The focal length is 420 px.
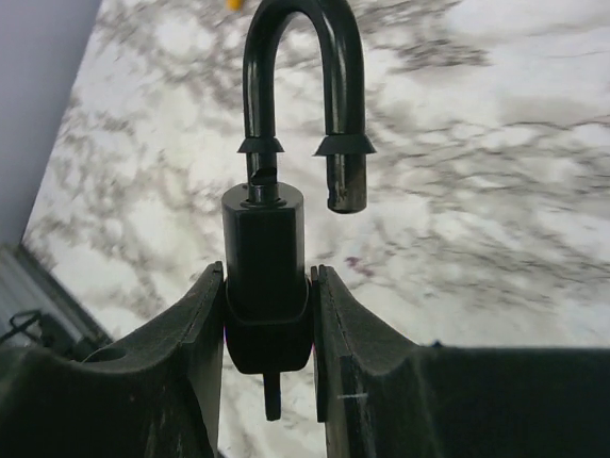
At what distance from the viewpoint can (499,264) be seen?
271 mm

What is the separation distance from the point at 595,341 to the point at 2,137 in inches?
28.98

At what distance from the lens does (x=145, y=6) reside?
0.520 m

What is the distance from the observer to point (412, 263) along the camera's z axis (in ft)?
0.990

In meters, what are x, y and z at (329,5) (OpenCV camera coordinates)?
(0.006, -0.052, 0.096)

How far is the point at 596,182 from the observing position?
0.249 metres

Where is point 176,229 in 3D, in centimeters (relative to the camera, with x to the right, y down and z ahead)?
(-13.7, 0.0, 43.9)

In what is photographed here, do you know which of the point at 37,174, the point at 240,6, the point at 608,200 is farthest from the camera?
the point at 37,174

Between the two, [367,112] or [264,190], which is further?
[367,112]

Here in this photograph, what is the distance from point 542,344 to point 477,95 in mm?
169

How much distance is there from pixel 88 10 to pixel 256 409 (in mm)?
621

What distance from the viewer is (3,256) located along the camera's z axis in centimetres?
64.9

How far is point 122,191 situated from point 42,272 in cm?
20.6

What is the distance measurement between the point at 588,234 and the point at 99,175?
20.54 inches

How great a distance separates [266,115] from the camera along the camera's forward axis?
11.1 cm

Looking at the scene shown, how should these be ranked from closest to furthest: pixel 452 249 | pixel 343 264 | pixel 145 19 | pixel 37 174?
pixel 452 249
pixel 343 264
pixel 145 19
pixel 37 174

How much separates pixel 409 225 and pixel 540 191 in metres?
0.086

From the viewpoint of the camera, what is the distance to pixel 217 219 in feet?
1.341

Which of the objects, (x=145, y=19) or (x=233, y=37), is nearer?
(x=233, y=37)

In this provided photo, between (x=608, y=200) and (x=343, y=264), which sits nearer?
(x=608, y=200)

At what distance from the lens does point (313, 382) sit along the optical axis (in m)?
0.333

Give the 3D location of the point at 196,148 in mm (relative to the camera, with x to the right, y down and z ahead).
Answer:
(-115, -85, 437)

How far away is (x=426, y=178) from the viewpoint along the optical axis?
0.303 metres
